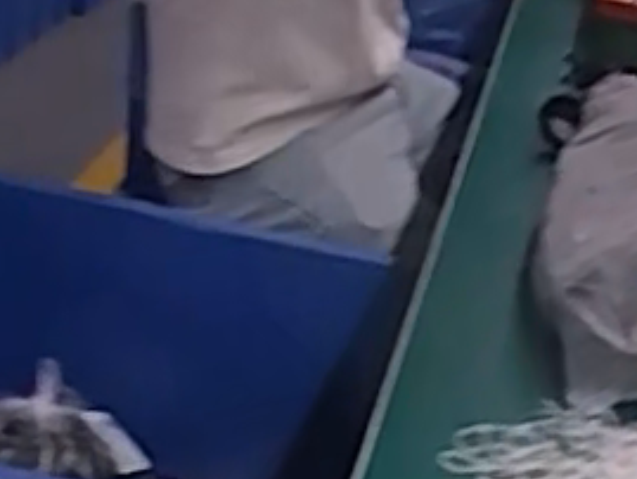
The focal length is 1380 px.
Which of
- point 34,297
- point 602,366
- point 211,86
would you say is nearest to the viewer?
point 602,366

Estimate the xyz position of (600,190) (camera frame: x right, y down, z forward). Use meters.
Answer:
(0.180, -0.031, 0.877)

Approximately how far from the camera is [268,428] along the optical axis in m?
1.291

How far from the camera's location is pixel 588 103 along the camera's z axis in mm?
1033

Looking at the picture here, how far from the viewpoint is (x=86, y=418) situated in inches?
50.34

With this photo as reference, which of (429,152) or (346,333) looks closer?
(346,333)

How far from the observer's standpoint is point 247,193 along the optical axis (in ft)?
4.545

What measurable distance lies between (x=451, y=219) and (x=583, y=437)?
0.958ft

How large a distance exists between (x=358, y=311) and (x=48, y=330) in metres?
0.280

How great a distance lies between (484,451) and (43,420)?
25.63 inches

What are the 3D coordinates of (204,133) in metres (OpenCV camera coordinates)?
(-0.114, -0.106, 1.396)

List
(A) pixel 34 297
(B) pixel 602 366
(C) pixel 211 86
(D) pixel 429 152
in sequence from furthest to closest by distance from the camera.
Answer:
(D) pixel 429 152 → (C) pixel 211 86 → (A) pixel 34 297 → (B) pixel 602 366

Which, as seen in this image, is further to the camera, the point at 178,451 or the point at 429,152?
the point at 429,152

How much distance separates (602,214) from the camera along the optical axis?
844mm

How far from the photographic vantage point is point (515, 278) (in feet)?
2.851

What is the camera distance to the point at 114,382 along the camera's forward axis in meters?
1.292

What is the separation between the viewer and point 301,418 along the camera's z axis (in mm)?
1290

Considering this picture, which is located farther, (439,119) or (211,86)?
(439,119)

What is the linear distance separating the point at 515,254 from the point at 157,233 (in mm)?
466

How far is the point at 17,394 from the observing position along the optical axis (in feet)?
4.176

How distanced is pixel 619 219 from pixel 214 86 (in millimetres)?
650

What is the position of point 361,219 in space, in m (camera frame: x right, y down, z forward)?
(0.043, -0.020, 1.387)

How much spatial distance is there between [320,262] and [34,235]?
257 millimetres
